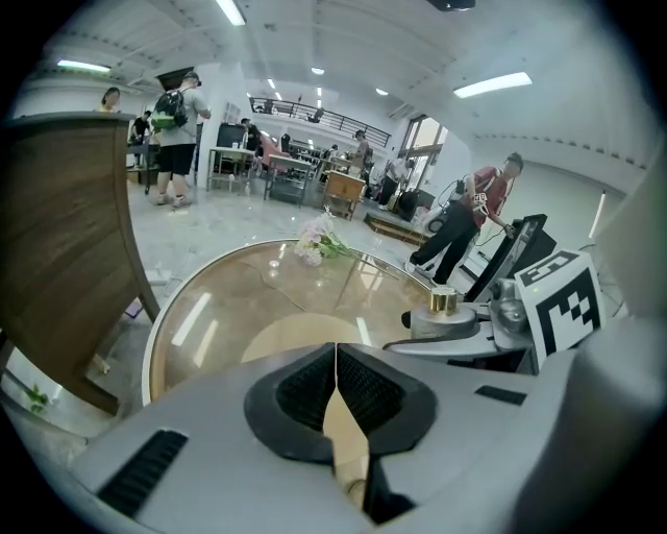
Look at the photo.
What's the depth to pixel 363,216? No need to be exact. I'd estimate 3.3m.
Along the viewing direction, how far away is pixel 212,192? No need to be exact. Somewhere near 2.2m.
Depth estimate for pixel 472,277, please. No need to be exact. 2.5m.
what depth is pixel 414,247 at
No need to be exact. About 2.7m from the camera.
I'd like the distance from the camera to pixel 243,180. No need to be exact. About 2.4m from the camera.
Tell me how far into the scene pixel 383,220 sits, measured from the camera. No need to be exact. It's about 3.0m away.
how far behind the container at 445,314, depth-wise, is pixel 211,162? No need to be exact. I'd say 2.0m.
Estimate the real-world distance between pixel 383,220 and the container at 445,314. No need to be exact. Around 3.1m, point to point.
